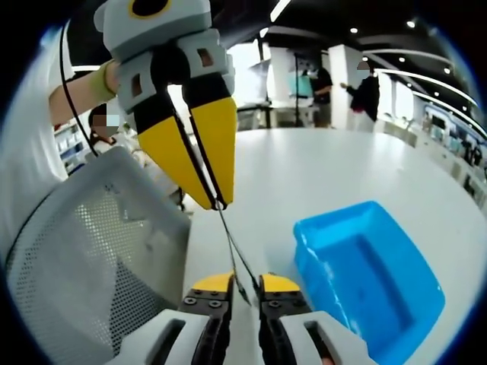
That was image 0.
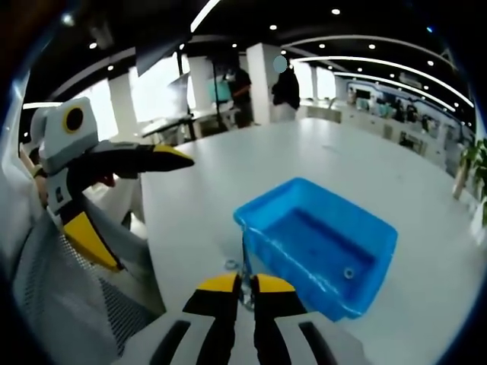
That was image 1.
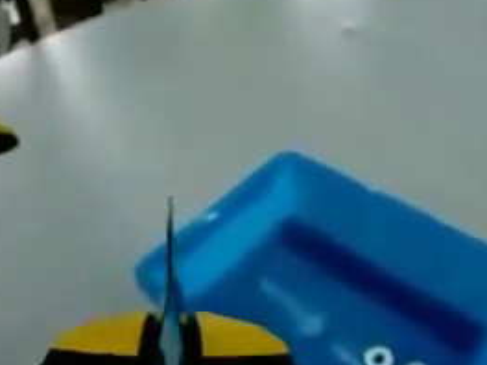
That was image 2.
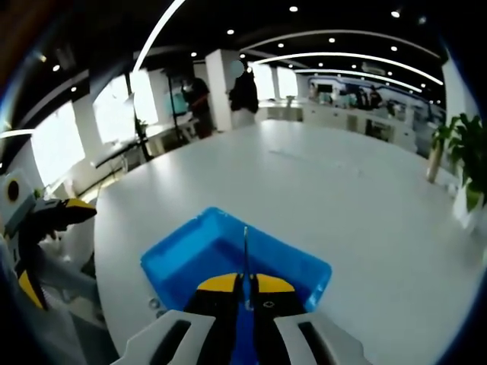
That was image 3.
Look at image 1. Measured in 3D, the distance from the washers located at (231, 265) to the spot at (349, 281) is 14.4 cm.
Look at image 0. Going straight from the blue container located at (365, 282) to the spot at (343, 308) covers 4.1 cm.
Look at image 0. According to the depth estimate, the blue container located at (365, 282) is 12.2 cm from the camera.
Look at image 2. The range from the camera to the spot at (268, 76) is 43.6 cm.
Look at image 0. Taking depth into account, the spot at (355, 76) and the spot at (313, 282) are 399.3 cm apart.
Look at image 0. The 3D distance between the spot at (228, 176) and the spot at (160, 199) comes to 17.4 cm.
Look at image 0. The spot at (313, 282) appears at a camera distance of 12.1 cm.
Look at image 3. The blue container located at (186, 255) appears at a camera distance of 19.3 cm.
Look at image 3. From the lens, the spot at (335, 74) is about 349.0 cm away.
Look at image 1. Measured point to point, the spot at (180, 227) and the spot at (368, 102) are 498.2 cm apart.
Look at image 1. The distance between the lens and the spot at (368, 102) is 285.3 cm.
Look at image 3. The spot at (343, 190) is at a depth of 29.9 cm.
